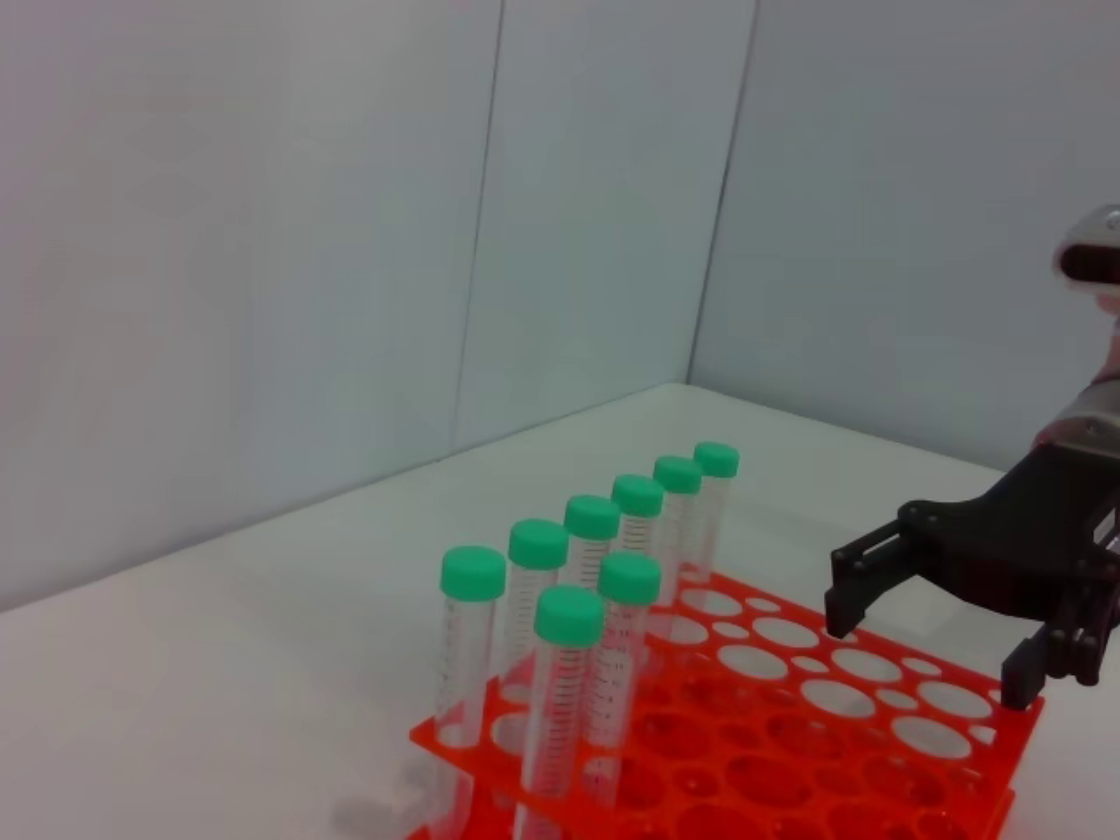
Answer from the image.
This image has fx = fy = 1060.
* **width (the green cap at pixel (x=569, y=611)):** 2.2 cm
